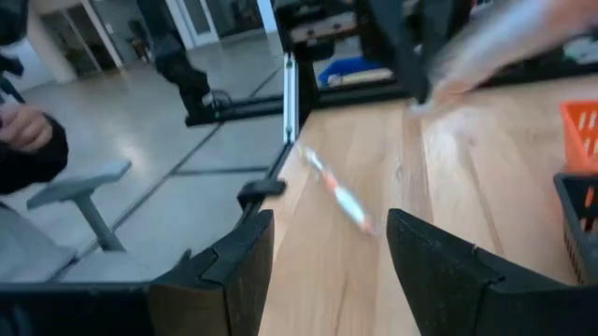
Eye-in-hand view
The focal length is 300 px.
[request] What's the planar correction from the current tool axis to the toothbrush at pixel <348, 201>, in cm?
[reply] Right 3.7 centimetres and down 8.1 centimetres.
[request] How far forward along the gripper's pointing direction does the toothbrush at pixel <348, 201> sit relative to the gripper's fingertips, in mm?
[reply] 178 millimetres.
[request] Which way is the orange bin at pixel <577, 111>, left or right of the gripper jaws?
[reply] Right.
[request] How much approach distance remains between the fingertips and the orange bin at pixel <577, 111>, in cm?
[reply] 17.6 centimetres.
